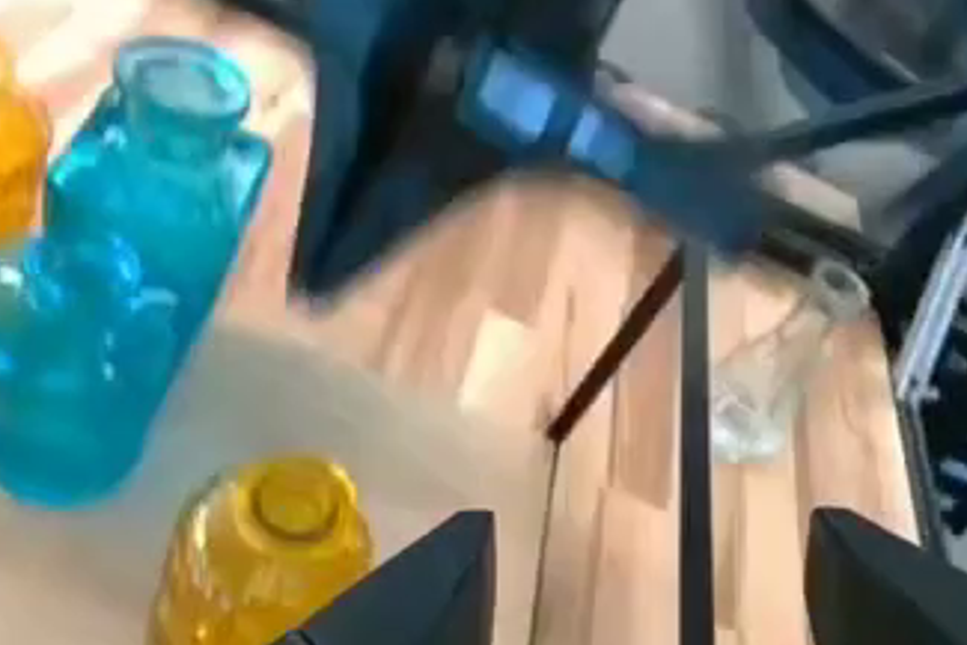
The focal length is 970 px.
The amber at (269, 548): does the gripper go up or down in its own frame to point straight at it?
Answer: Down.
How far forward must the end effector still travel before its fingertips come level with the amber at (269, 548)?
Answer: 0.143 m.
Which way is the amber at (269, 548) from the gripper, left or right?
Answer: Left.
